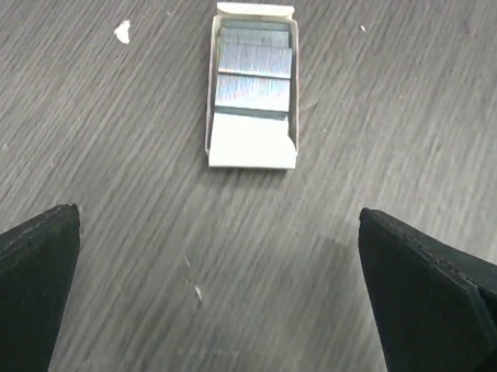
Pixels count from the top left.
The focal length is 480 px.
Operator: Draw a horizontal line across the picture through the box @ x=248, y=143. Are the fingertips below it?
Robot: Yes.
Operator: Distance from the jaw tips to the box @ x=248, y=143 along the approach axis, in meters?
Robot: 0.026m ahead.
